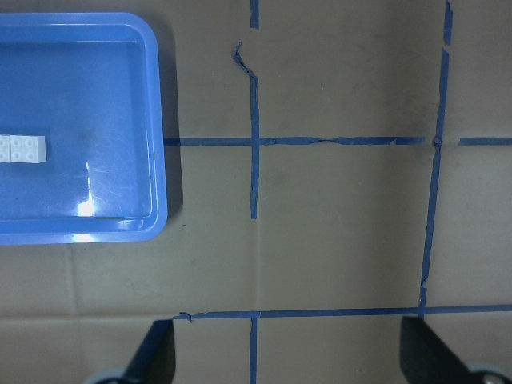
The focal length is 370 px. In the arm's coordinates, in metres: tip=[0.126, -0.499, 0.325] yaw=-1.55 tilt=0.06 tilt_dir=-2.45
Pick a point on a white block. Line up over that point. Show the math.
White block: at (4, 139)
Going straight down, the gripper lands at: (258, 202)
Gap right in the picture ≈ -0.303 m
Gap up in the picture ≈ 0.086 m
Picture right, in the arm's axes = (cos(yaw), sin(yaw)) = (cos(-1.55), sin(-1.55)) = (0.021, -1.000)
Picture up, in the arm's axes = (-sin(yaw), cos(yaw)) = (1.000, 0.021)
Move = gap right × picture right + gap up × picture up = -0.303 × (0.021, -1.000) + 0.086 × (1.000, 0.021) = (0.080, 0.305) m
New position = tip + move = (0.126, -0.499) + (0.080, 0.305) = (0.206, -0.194) m
Distance to move = √(0.080² + 0.305²) = 0.315 m
Lined up to begin with (within 0.02 m)? 0.315 ≥ 0.02, so no
